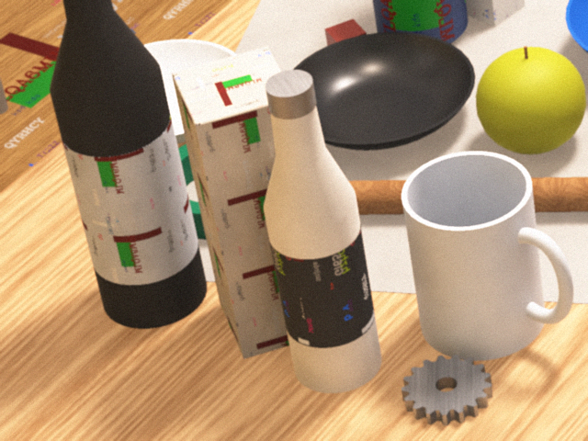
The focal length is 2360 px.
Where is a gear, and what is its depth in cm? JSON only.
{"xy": [452, 401], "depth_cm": 154.1}
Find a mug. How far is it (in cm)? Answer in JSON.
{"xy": [480, 264], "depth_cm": 153.4}
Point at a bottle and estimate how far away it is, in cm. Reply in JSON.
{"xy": [317, 247], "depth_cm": 150.5}
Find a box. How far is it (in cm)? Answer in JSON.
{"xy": [235, 188], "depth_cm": 153.7}
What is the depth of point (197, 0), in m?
3.359
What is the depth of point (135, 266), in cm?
162.8
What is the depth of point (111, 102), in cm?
154.9
